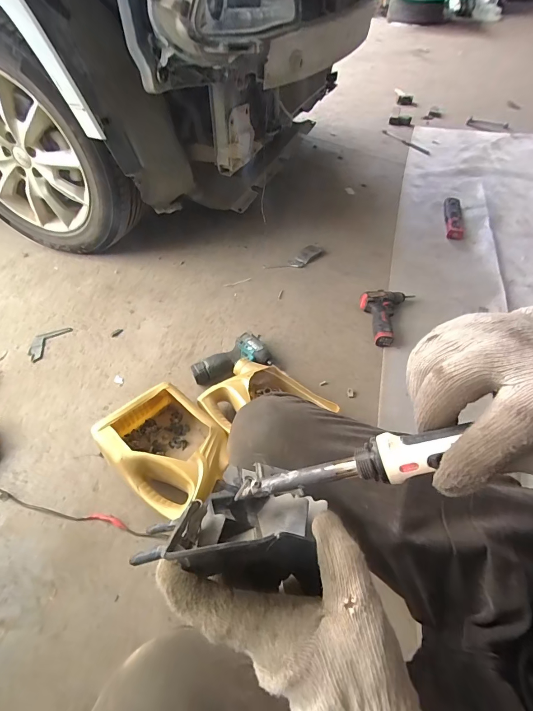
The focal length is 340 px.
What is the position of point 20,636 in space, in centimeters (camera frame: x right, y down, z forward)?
(-42.1, 48.1, 58.3)

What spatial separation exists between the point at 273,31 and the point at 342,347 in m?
0.803

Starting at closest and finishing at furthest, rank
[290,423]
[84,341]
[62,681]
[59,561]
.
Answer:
[290,423], [62,681], [59,561], [84,341]

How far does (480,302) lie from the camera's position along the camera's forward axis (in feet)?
3.494

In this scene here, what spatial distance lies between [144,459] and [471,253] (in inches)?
52.82

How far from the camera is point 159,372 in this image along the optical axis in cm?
96.9

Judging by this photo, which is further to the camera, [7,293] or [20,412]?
[7,293]

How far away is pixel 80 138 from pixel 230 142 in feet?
1.440

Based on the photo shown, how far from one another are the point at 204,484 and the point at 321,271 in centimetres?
85.0

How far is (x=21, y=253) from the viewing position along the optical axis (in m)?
1.329

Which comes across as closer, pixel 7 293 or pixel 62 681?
pixel 62 681

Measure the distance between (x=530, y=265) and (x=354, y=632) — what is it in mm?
1476

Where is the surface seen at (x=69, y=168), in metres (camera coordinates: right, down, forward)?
(-0.620, -0.590, 1.075)

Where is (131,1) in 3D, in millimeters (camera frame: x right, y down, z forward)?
(-295, -773, 745)

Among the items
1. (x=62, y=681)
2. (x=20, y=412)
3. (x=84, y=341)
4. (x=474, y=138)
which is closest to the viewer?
(x=62, y=681)

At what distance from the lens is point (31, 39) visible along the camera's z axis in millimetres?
759

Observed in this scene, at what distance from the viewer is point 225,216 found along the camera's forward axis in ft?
4.682

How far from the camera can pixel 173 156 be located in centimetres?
116.0

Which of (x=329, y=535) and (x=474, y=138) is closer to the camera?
(x=329, y=535)

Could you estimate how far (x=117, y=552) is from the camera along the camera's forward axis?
66.9cm

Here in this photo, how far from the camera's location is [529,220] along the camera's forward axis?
1.446 m

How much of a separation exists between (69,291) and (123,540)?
890 mm

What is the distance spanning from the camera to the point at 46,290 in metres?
1.201
